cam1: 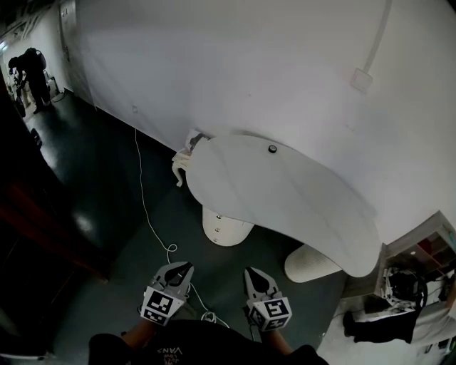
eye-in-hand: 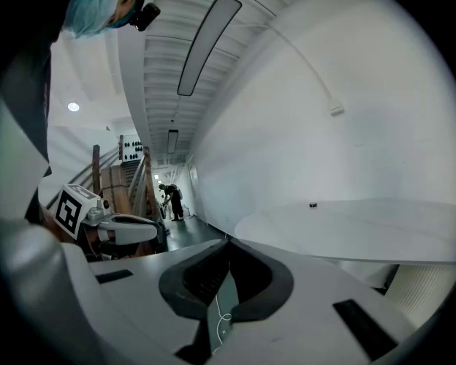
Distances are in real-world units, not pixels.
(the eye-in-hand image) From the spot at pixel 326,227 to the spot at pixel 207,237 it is 88.7 inches.
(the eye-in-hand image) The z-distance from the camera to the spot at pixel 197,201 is 134.4 inches.
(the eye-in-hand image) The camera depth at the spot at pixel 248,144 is 46.1 inches.
